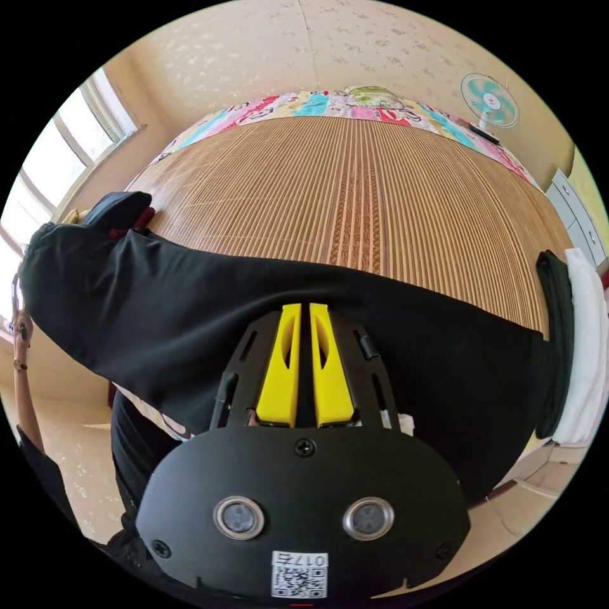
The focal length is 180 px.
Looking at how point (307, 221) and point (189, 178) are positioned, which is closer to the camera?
point (307, 221)

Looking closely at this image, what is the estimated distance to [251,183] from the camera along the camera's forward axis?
0.328 metres

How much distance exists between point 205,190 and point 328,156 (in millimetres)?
318

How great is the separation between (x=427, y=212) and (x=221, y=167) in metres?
0.529

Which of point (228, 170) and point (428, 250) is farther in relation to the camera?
point (228, 170)

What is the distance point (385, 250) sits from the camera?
0.239 m

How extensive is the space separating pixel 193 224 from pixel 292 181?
229mm

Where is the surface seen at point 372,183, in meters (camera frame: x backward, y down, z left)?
(-0.286, -0.251, -0.135)

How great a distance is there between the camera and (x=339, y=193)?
28.6 cm

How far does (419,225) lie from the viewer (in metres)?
0.244

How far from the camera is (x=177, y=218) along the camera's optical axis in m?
0.333

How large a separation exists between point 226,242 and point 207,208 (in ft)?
0.463

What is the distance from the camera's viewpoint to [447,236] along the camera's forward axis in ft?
0.754

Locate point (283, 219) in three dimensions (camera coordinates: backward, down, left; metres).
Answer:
(-0.280, -0.154, 0.037)

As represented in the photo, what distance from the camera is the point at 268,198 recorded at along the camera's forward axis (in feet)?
1.005

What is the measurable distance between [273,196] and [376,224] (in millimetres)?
203

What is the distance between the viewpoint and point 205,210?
0.323m

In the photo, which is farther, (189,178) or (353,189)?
(189,178)

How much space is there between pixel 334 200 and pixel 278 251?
14.6 centimetres

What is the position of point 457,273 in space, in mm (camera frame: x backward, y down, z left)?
(-210, -57, -235)

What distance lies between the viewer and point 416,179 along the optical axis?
0.279 m
